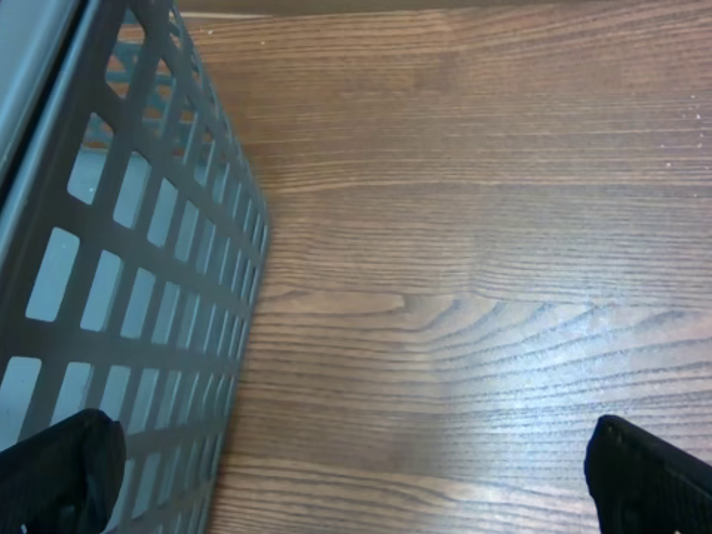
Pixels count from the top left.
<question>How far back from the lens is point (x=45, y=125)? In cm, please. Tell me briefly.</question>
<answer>10.4 cm.</answer>
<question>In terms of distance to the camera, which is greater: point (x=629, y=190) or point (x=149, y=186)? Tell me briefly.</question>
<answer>Probably point (x=629, y=190).</answer>
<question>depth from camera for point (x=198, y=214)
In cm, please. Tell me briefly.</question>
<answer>The camera is 21.7 cm from point (x=198, y=214).</answer>
